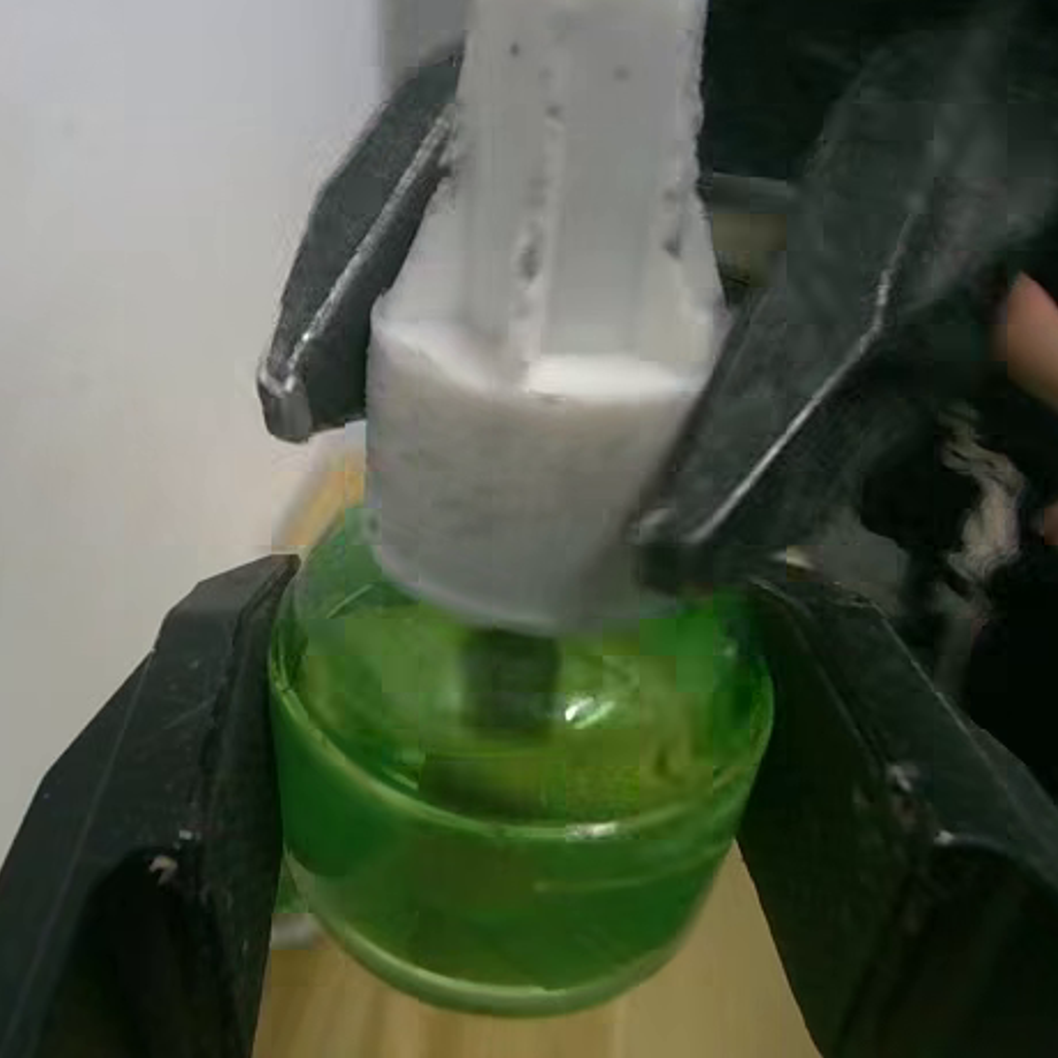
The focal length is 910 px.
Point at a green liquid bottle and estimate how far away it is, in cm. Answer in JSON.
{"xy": [514, 806], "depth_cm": 6.4}
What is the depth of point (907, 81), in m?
0.070
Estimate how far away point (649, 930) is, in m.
0.071
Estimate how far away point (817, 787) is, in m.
0.067
